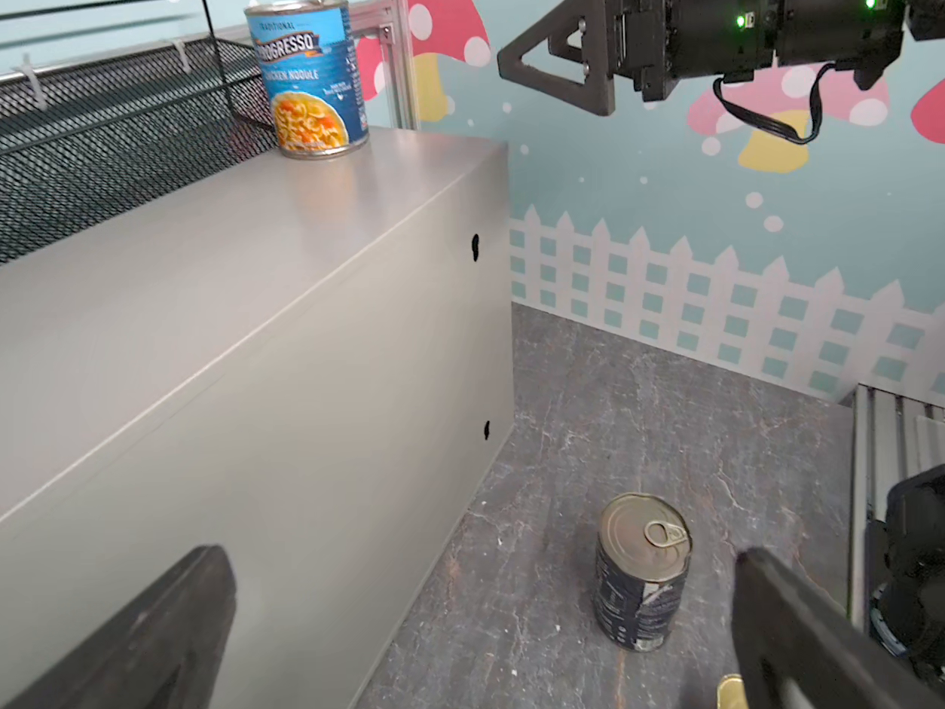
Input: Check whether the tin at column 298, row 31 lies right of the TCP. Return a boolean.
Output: False
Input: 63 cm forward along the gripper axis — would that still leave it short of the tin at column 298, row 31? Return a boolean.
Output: False
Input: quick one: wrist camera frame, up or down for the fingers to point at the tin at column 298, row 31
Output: Up
